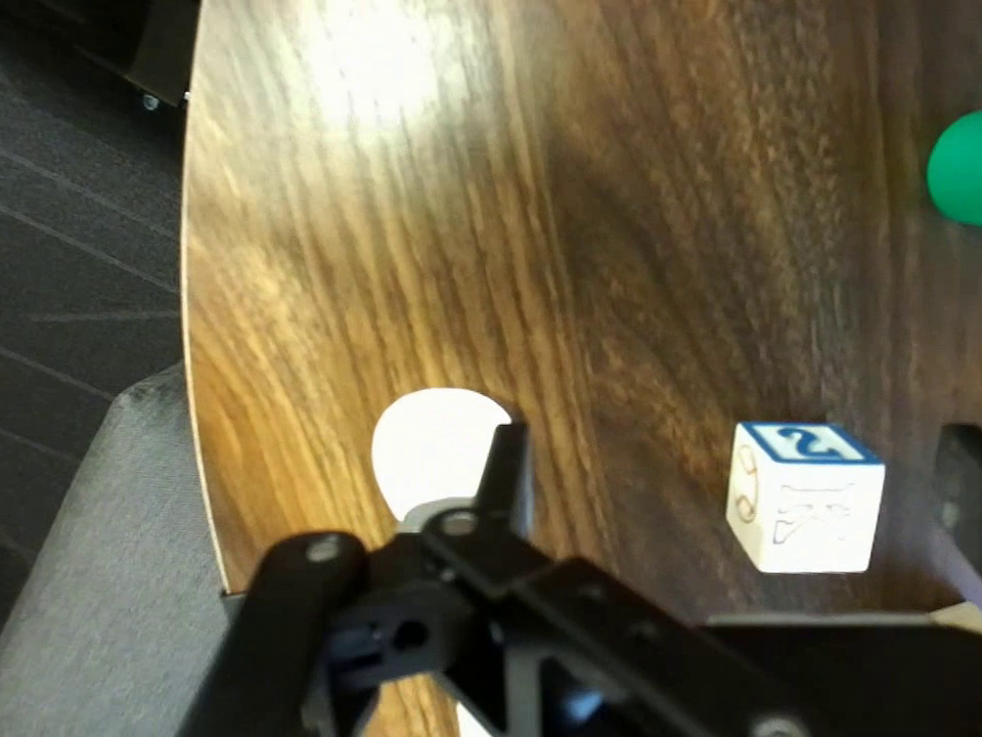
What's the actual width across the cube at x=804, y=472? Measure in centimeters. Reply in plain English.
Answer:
About 4.0 cm.
